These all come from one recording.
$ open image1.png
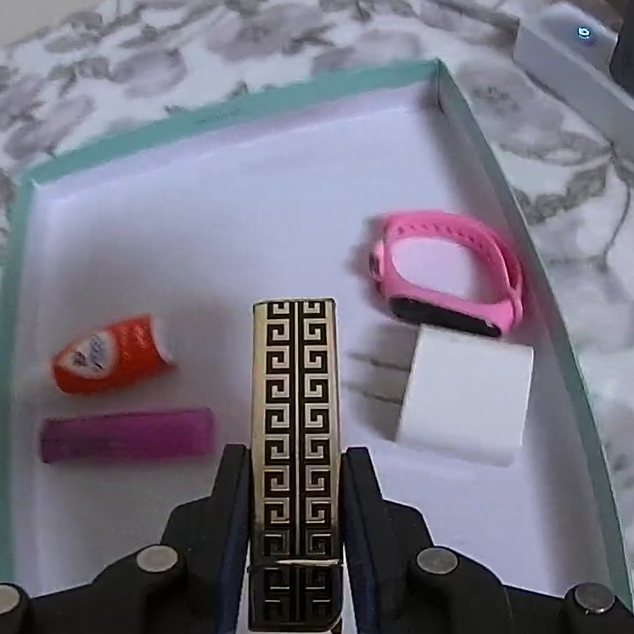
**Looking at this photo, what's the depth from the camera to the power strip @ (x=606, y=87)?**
20.6 cm

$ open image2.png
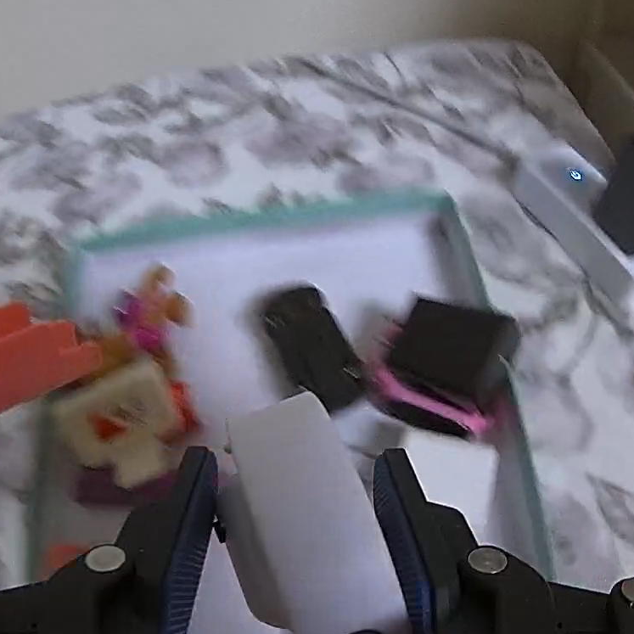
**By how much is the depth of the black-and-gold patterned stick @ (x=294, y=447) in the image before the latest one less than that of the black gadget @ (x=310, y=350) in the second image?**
13.2 cm

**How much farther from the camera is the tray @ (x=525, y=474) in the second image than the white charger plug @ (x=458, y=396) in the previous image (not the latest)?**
4.2 cm

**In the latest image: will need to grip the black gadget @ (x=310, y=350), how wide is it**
3.4 cm

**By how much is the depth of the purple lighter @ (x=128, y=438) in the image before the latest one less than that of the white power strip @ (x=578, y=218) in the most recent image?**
7.6 cm

